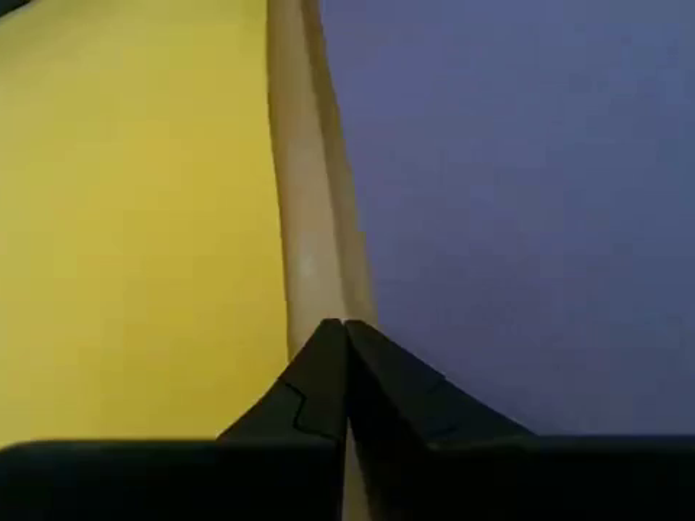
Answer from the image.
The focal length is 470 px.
[request] Does the big yellow sheet at (x=64, y=217) appear closer to the camera than the purple sheet at (x=569, y=190) in this picture?
[reply] Nope.
[request] please estimate depth for point (x=605, y=190)
Reply in plain English.
[reply] I'd estimate 10.4cm.
[request] Which object has the greater depth, point (x=196, y=421) or point (x=264, y=109)? Reply in plain English.
[reply] I'd go with point (x=264, y=109).
[request] point (x=102, y=142) vs point (x=32, y=414), which is further away
Reply in plain English.
[reply] That would be point (x=102, y=142).
[request] Looking at this photo, what's the depth of point (x=159, y=44)? Reply in plain English.
[reply] 17.3cm from the camera.
[request] i need the depth for point (x=174, y=290)
Reply in plain English.
[reply] The camera is 12.5cm from point (x=174, y=290).
